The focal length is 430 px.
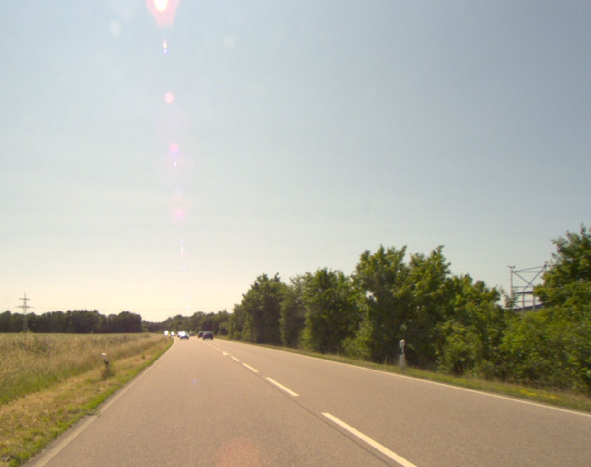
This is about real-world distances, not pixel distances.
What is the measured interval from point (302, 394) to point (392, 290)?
10462 mm

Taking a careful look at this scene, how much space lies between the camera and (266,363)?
19911 mm

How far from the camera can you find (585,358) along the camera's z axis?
11471 mm

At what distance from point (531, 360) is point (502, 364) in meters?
1.65

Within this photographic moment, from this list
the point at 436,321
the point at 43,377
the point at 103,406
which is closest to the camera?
the point at 103,406

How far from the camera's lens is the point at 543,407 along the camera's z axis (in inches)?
355

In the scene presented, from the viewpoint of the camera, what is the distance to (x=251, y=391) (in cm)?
1082

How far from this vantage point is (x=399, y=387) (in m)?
11.8

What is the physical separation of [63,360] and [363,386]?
35.0 feet

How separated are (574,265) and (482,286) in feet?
31.6

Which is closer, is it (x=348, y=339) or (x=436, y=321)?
(x=436, y=321)

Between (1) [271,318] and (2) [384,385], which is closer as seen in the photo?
(2) [384,385]

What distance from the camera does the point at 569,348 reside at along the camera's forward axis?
497 inches

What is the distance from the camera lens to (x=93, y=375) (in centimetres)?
1491

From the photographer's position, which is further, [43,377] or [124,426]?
[43,377]

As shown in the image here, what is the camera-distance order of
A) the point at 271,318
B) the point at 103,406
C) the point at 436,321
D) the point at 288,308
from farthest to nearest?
the point at 271,318 > the point at 288,308 > the point at 436,321 > the point at 103,406

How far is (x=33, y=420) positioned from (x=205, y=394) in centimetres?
427

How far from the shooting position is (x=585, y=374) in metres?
11.2

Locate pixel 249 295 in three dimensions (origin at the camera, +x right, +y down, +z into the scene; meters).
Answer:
(-5.50, 7.06, 50.78)

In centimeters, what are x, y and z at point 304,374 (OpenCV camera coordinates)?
(31, 486, 1498)

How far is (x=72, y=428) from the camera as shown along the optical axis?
20.5 ft

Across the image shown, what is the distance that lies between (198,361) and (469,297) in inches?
527

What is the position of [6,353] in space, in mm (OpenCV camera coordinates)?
(-9952, 3881, 12816)
